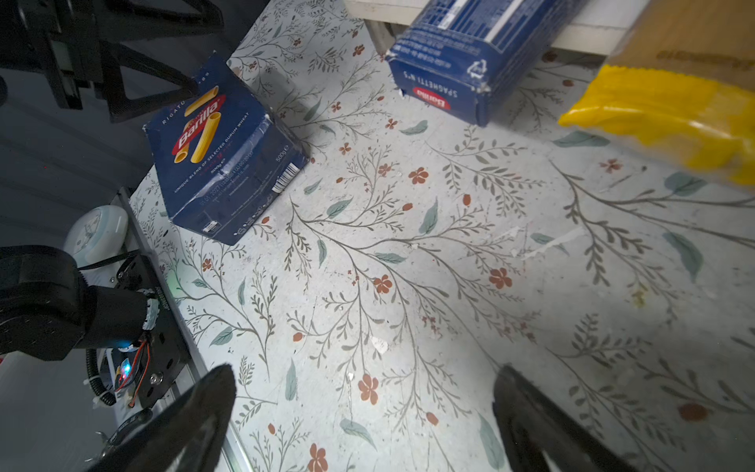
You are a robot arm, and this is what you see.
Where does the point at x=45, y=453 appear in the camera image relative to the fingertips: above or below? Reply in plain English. In the camera image, the point at x=45, y=453 is below the fingertips.
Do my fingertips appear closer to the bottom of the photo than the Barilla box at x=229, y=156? Yes.
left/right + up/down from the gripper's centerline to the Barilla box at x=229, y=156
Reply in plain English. Needs 13.1 centimetres left and 3.5 centimetres up to point at the Barilla box at x=229, y=156.
